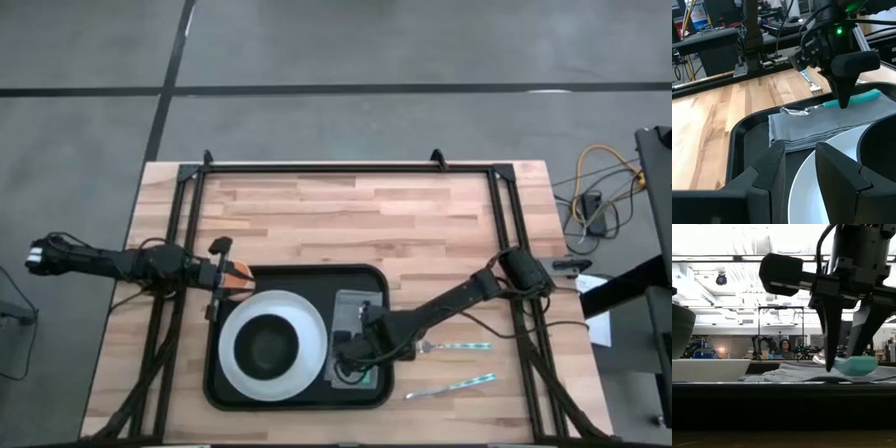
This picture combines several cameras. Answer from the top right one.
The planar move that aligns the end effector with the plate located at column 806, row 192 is 0.018 meters to the right and 0.112 meters down.
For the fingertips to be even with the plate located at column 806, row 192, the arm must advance 0.094 meters.
